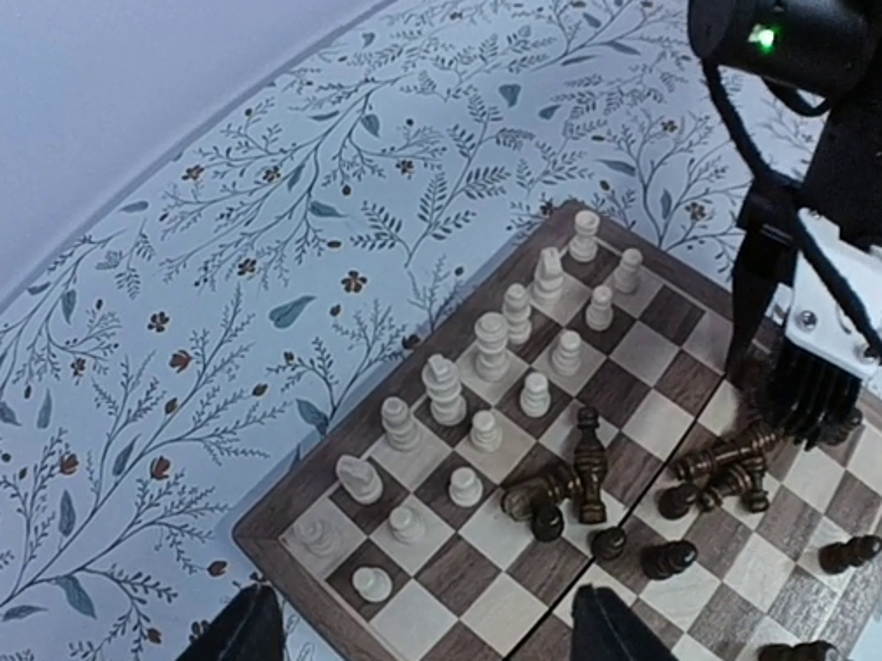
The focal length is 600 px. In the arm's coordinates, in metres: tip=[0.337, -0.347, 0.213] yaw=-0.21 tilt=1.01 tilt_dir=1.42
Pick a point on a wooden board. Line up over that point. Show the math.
Wooden board: pixel (467, 637)
Where the gripper would land: (467, 639)
Gap right in the image ≈ 0.000 m
Gap up in the image ≈ 0.001 m
Image right, in the arm's axes = (cos(yaw), sin(yaw)) = (cos(-0.21), sin(-0.21)) = (0.978, -0.208)
Image up, in the arm's axes = (-sin(yaw), cos(yaw)) = (0.208, 0.978)
Move = gap right · image right + gap up · image up = 0.000 · (0.978, -0.208) + 0.001 · (0.208, 0.978) = (0.000, 0.001) m
Target = tip + move = (0.337, -0.347) + (0.000, 0.001) = (0.337, -0.346) m
Length of the move = √(0.000² + 0.001²) = 0.001 m
Lined up already (within 0.02 m)? 0.001 < 0.02, so yes
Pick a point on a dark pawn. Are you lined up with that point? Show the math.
Dark pawn: pixel (856, 551)
Where the gripper would land: (467, 639)
Gap right in the image ≈ 0.182 m
Gap up in the image ≈ 0.014 m
Image right, in the arm's axes = (cos(yaw), sin(yaw)) = (cos(-0.21), sin(-0.21)) = (0.978, -0.208)
Image up, in the arm's axes = (-sin(yaw), cos(yaw)) = (0.208, 0.978)
Move = gap right · image right + gap up · image up = 0.182 · (0.978, -0.208) + 0.014 · (0.208, 0.978) = (0.181, -0.024) m
Target = tip + move = (0.337, -0.347) + (0.181, -0.024) = (0.518, -0.371) m
Length of the move = √(0.181² + (-0.024)²) = 0.183 m
Lined up (within 0.02 m)? 0.183 ≥ 0.02, so no
